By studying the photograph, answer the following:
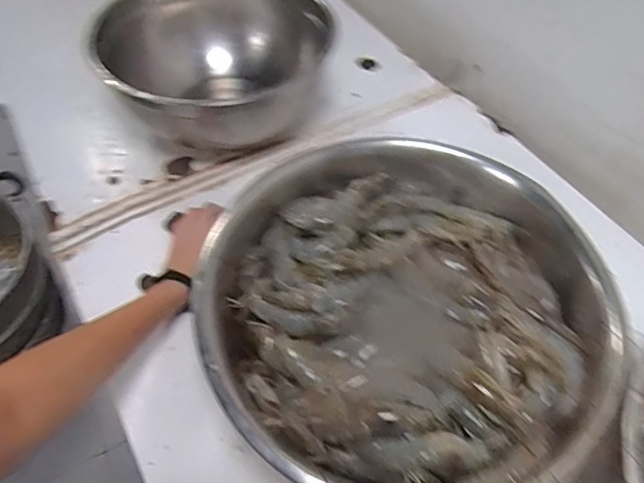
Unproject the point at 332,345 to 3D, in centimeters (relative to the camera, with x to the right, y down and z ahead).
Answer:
(0.9, 9.0, 44.0)

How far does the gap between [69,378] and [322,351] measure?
213mm

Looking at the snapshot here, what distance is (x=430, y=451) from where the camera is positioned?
1.210ft

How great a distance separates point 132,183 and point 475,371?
1.754 ft

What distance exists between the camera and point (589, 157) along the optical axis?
79.1 centimetres

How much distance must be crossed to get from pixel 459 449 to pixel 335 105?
61.4 cm

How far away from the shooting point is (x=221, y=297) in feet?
1.57

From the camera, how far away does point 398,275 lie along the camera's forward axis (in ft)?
1.53

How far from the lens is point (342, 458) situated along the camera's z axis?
0.38 m

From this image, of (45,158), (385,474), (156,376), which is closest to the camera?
(385,474)

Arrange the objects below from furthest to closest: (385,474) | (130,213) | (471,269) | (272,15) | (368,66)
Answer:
(368,66)
(272,15)
(130,213)
(471,269)
(385,474)

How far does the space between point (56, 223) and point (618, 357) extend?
66.7cm

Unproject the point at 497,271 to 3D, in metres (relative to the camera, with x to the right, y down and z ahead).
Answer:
(0.171, 0.029, 0.494)

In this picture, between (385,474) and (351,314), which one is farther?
(351,314)

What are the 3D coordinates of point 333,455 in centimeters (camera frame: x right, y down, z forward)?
(0.9, 15.9, 38.0)

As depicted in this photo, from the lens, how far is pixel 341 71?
0.91 m

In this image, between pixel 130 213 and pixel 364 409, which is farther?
pixel 130 213

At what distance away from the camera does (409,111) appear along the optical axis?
0.81 meters

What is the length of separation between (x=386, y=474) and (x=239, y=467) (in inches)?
6.66

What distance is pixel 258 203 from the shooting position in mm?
526

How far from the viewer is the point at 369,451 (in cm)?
38.0

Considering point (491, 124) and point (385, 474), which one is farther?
point (491, 124)

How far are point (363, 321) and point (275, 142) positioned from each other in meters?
0.39
